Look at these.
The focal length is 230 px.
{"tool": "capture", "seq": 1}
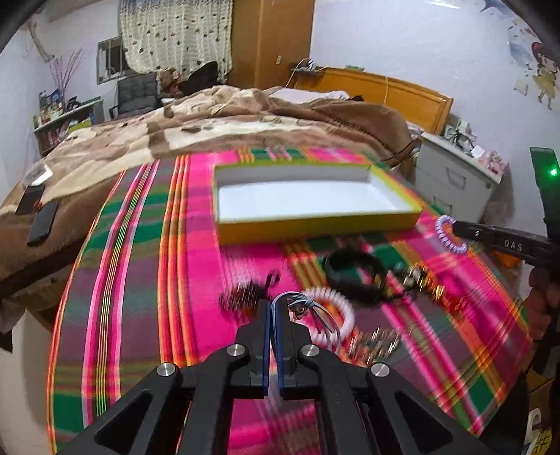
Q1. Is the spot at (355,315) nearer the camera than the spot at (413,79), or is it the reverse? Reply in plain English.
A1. Closer: the spot at (355,315)

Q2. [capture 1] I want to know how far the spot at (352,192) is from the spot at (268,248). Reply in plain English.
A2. Somewhere around 0.200 m.

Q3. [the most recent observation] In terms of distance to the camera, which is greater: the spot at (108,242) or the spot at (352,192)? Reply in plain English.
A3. The spot at (352,192) is the farther one.

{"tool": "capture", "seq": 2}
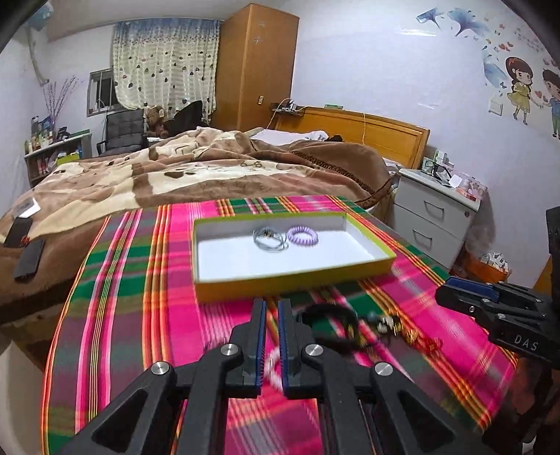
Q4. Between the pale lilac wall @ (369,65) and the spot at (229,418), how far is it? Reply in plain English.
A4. approx 1.962 m

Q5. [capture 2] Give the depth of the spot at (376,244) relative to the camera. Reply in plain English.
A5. Around 0.349 m.

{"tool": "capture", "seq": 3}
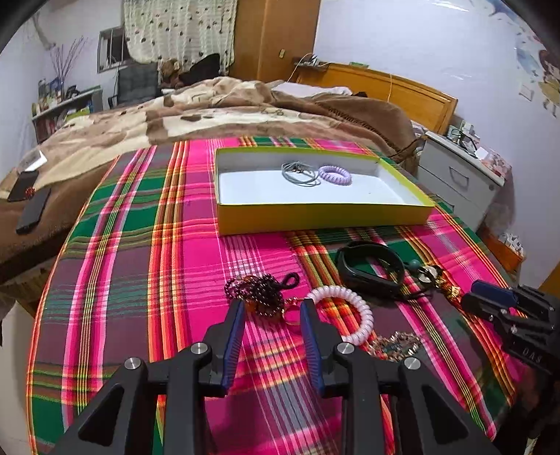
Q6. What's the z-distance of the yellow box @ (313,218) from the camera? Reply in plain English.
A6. It's 0.220 m away.

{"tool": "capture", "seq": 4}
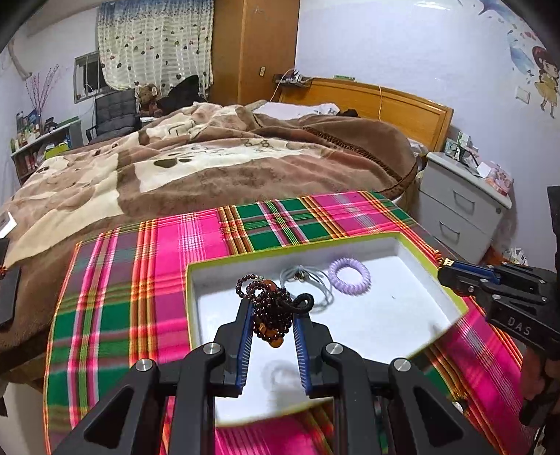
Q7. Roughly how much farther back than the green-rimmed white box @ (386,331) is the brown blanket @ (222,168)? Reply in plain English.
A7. Roughly 0.437 m.

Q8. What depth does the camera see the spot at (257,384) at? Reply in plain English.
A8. 0.146 m from the camera.

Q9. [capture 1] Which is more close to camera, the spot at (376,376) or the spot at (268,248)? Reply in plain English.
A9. The spot at (376,376) is closer to the camera.

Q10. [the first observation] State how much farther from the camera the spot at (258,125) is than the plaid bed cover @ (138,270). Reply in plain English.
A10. Something like 0.705 m.

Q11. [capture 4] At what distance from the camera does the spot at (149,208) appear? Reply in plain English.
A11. Maybe 0.453 m.

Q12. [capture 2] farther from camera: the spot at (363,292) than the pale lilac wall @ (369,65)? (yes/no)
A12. no

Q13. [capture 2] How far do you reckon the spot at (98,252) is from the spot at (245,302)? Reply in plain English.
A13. approx 0.259 m

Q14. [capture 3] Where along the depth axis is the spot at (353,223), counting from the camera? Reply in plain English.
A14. The camera is 0.238 m from the spot at (353,223).

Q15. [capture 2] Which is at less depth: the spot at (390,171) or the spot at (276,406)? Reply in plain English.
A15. Going with the spot at (276,406).

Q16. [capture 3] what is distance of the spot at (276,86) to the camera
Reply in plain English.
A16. The spot at (276,86) sits about 1.687 m away.

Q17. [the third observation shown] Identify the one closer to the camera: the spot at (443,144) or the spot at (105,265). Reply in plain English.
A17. Pretty sure it's the spot at (105,265).

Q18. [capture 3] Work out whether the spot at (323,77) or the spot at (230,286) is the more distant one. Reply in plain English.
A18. The more distant is the spot at (323,77).

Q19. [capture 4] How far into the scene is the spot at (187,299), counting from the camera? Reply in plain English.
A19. It's roughly 0.174 m from the lens.

